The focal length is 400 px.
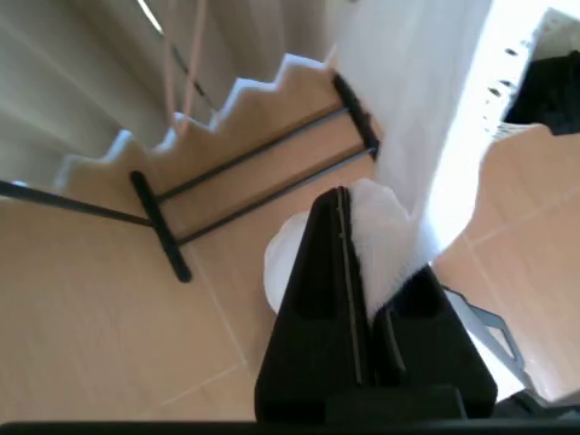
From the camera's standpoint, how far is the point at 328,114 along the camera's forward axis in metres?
1.35

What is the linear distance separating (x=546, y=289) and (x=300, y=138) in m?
0.96

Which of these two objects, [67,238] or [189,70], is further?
[67,238]

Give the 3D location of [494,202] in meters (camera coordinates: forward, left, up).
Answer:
(1.291, -0.689, 0.052)

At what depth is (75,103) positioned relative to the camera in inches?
40.97

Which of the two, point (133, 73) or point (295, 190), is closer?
point (133, 73)

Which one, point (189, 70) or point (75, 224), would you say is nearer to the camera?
point (189, 70)

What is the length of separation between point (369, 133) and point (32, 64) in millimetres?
910

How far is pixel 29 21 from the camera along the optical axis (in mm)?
722

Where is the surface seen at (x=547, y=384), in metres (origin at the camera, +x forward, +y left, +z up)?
(1.213, -0.829, -0.539)

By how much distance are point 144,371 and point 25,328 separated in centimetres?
40.4

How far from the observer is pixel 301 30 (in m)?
1.19

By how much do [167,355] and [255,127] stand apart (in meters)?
0.79

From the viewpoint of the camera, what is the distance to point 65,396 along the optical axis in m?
1.28

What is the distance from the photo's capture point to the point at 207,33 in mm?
983

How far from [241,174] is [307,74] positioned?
0.42 m

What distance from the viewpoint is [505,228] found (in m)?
1.28

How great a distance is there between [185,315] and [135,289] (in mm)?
182

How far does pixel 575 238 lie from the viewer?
1266mm

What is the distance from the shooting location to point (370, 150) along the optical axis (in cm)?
131.0

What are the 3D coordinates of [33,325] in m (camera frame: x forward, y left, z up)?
(1.325, 0.809, -0.342)
